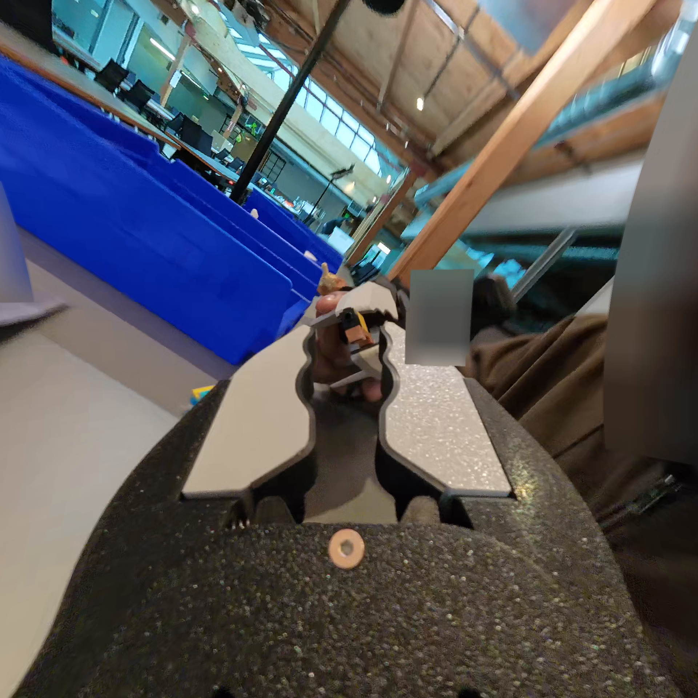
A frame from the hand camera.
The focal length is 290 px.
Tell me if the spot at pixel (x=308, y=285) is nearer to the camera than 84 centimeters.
Yes.
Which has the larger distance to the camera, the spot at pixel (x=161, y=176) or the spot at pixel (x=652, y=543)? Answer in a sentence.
Between the spot at pixel (x=161, y=176) and the spot at pixel (x=652, y=543), the object deeper in the scene is the spot at pixel (x=161, y=176).
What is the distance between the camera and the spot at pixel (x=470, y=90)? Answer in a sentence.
The spot at pixel (x=470, y=90) appears at a camera distance of 348.7 centimeters.
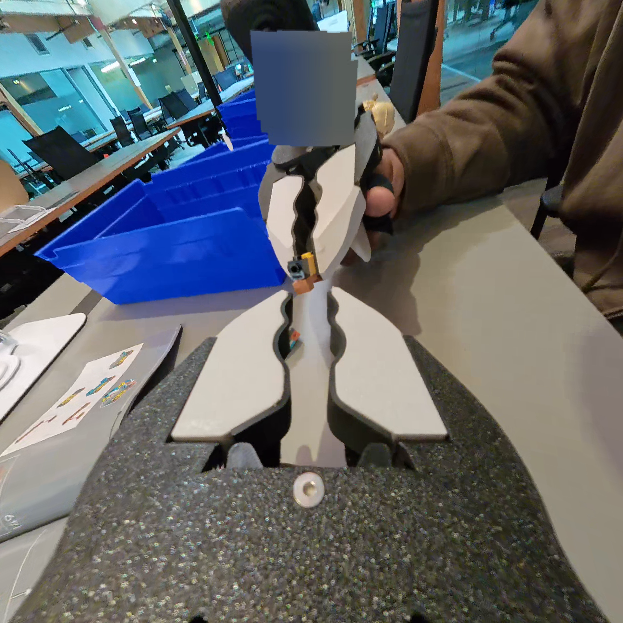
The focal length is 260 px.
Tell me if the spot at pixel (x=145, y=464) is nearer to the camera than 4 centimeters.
No.
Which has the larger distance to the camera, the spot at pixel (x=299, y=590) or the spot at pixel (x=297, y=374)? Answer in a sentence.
Between the spot at pixel (x=299, y=590) and the spot at pixel (x=297, y=374), the object deeper in the scene is the spot at pixel (x=297, y=374).
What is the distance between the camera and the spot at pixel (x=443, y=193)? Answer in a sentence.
The spot at pixel (x=443, y=193) appears at a camera distance of 27.7 centimeters.
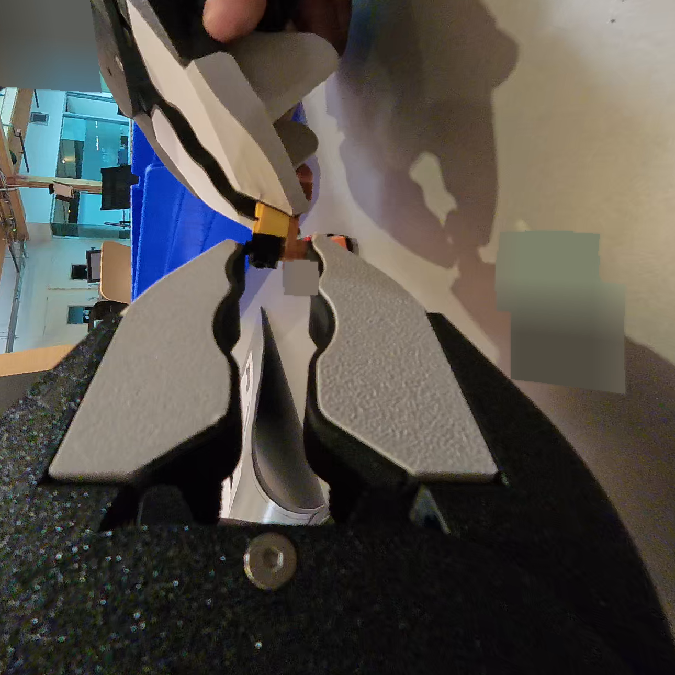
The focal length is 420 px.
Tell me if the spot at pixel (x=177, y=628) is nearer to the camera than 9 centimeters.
Yes.
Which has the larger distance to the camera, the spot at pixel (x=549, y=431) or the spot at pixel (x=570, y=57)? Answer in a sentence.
Between the spot at pixel (x=549, y=431) and the spot at pixel (x=570, y=57), the object deeper in the scene is the spot at pixel (x=570, y=57).
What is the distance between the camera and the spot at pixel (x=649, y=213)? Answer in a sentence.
The spot at pixel (x=649, y=213) appears at a camera distance of 10.9 centimeters.
